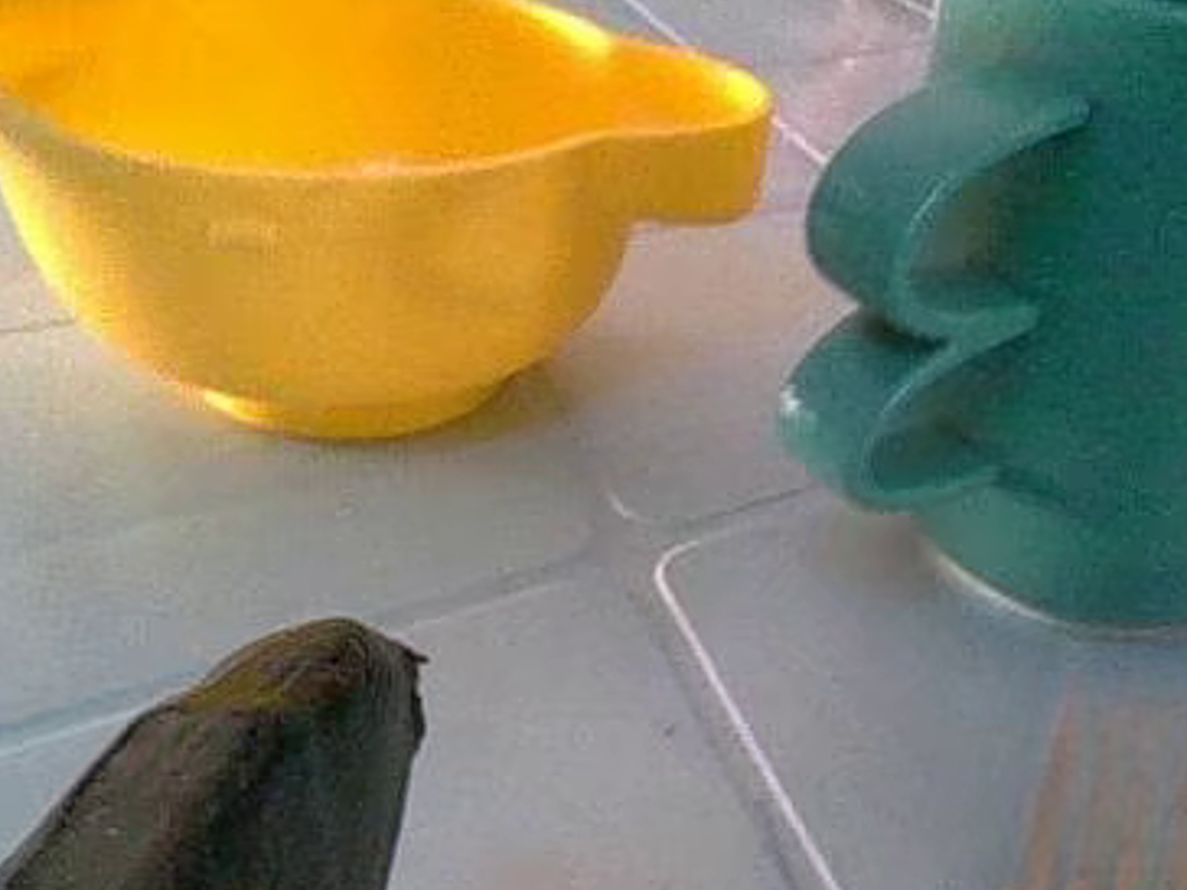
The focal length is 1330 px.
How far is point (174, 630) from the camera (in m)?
0.19
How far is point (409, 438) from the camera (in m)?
0.23
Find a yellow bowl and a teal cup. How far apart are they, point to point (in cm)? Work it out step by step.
Yellow bowl: pixel (330, 193), depth ≈ 17.6 cm
Teal cup: pixel (1156, 252), depth ≈ 15.9 cm
Offset in the image plane ≈ 10.6 cm
Depth offset = 17.6 - 15.9 = 1.7 cm
Straight-line distance = √(offset in the image plane² + depth offset²) = √(10.6² + 1.7²) = 10.7 cm
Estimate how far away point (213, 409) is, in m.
0.23
